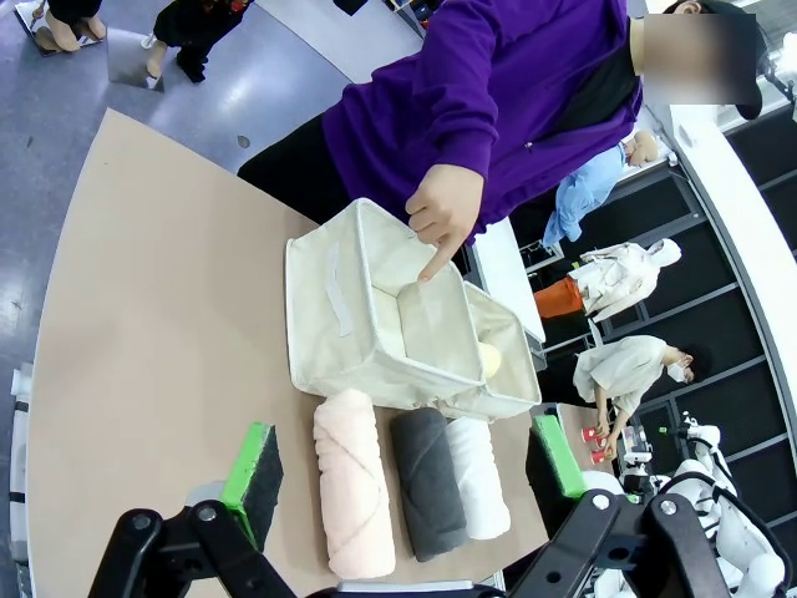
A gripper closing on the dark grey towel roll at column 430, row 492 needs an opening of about 0.08 m.
